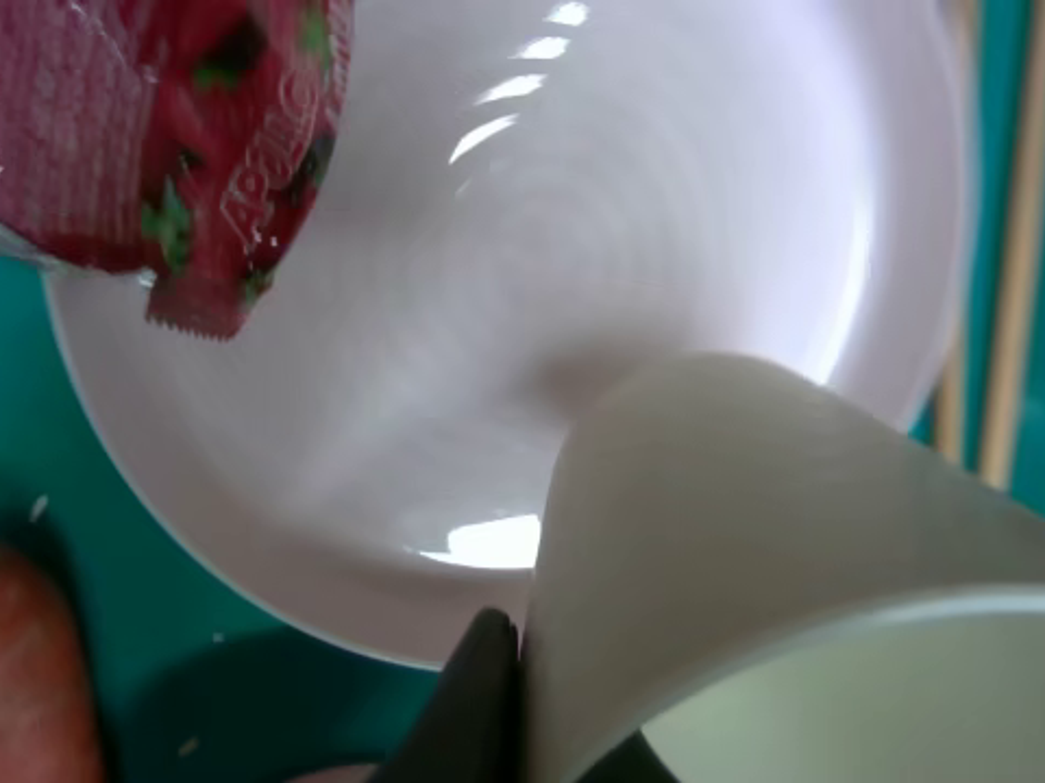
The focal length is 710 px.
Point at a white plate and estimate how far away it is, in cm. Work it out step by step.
Position in the image: (647, 177)
Edge pixels: (125, 471), (948, 53)
Span in the image = √((948 − 125)² + (471 − 53)²) = 923 px
Actual span ≈ 19.4 cm
Distance = focal length × actual span / span in the image = 710 × 19.4 / 923 = 14.9 cm
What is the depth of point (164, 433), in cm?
14.4
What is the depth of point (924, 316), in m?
0.163
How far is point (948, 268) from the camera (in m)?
0.157
